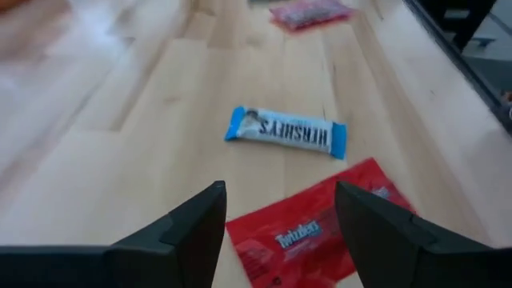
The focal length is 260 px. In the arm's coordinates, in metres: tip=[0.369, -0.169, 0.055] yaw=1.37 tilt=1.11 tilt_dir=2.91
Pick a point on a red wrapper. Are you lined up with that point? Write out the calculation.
Red wrapper: pixel (286, 239)
Where the gripper would land if lowered vertically: (271, 239)
Gap right in the picture ≈ 0.008 m
Gap up in the picture ≈ 0.000 m
Picture right, in the arm's axes = (cos(yaw), sin(yaw)) = (cos(1.37), sin(1.37)) = (0.199, 0.980)
Picture up, in the arm's axes = (-sin(yaw), cos(yaw)) = (-0.980, 0.199)
Move = gap right * picture right + gap up * picture up = 0.008 * (0.199, 0.980) + 0.000 * (-0.980, 0.199) = (0.002, 0.008) m
Target = tip + move = (0.369, -0.169) + (0.002, 0.008) = (0.371, -0.161) m
Distance to move = sqrt(0.002^2 + 0.008^2) = 0.008 m
Lined up (within 0.02 m)? 0.008 < 0.02, so yes
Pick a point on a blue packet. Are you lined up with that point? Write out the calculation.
Blue packet: pixel (258, 124)
Where the gripper would land if lowered vertically: (271, 239)
Gap right in the picture ≈ -0.008 m
Gap up in the picture ≈ 0.087 m
Picture right, in the arm's axes = (cos(yaw), sin(yaw)) = (cos(1.37), sin(1.37)) = (0.199, 0.980)
Picture up, in the arm's axes = (-sin(yaw), cos(yaw)) = (-0.980, 0.199)
Move = gap right * picture right + gap up * picture up = -0.008 * (0.199, 0.980) + 0.087 * (-0.980, 0.199) = (-0.087, 0.009) m
Target = tip + move = (0.369, -0.169) + (-0.087, 0.009) = (0.282, -0.160) m
Distance to move = sqrt((-0.087)^2 + 0.009^2) = 0.087 m
Lined up (within 0.02 m)? 0.087 >= 0.02, so no
